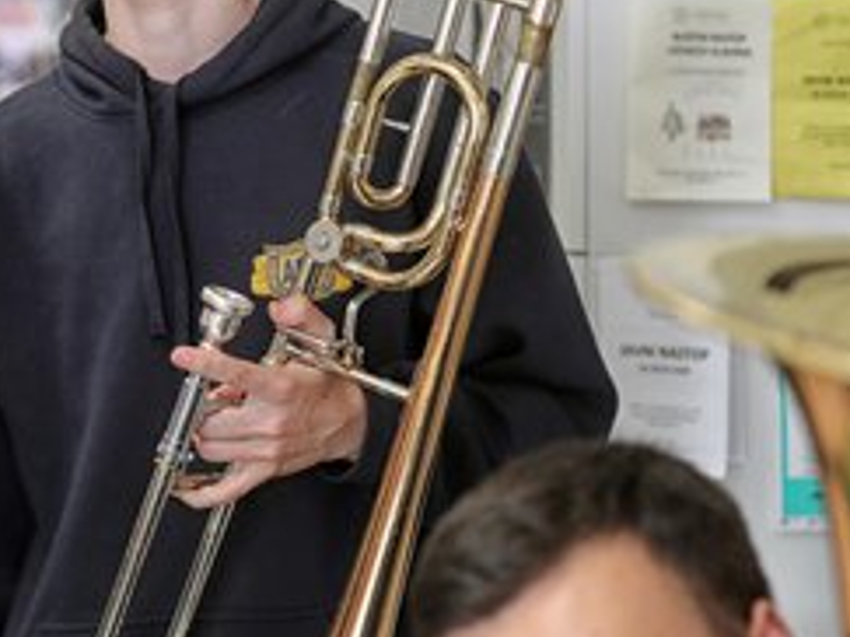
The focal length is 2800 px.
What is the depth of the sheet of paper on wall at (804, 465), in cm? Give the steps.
Edges: (786, 380), (789, 530)
True size: about 15.1 cm
Size in the image = sqrt((789 - 786)^2 + (530 - 380)^2) = 150 px
Distance = focal length * true size / size in the image = 2800 * 15.1 / 150 = 281.9 cm
